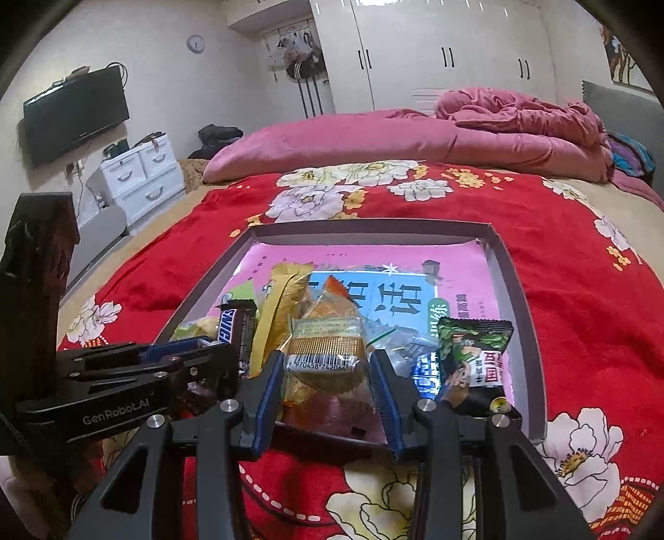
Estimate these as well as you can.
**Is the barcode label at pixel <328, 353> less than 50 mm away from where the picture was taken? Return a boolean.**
False

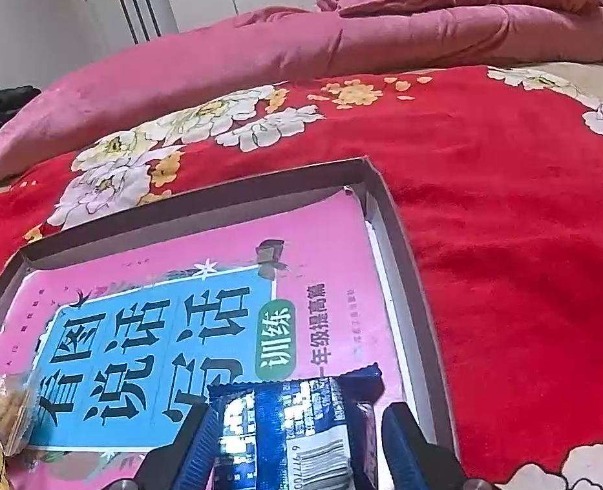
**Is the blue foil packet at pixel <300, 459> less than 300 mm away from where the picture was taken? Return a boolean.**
True

